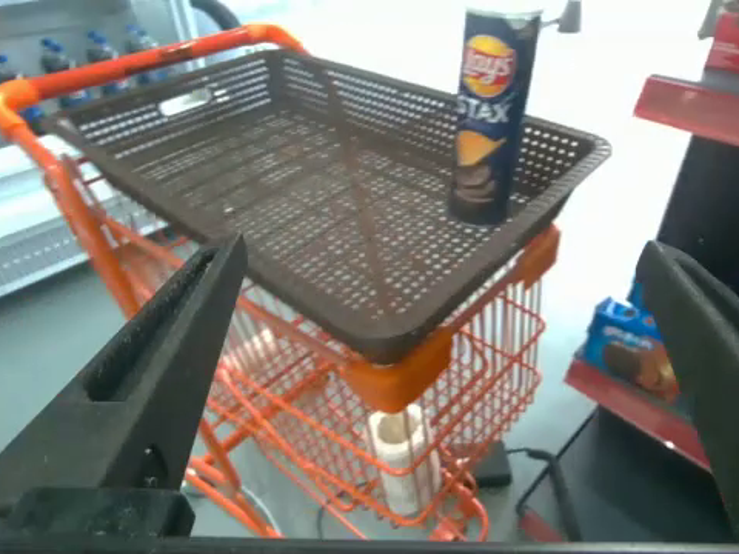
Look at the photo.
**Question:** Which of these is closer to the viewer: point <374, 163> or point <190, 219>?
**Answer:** point <190, 219>

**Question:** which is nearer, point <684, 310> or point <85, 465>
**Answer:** point <85, 465>

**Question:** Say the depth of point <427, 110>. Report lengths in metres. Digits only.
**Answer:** 0.58

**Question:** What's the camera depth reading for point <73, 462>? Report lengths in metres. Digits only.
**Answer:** 0.07

